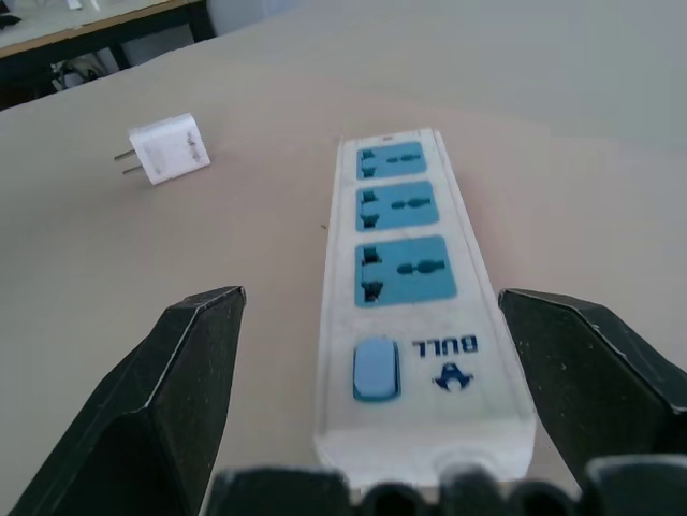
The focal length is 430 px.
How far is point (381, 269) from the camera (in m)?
0.153
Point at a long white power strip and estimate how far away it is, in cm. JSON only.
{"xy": [423, 395], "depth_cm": 11.3}
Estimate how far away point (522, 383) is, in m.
0.100
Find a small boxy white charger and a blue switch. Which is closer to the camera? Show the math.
Small boxy white charger: pixel (167, 145), depth ≈ 28.5 cm
Blue switch: pixel (376, 359), depth ≈ 12.1 cm
Compare the depths: 12.1 < 28.5
Closer to the camera: blue switch
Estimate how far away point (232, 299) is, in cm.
9.5
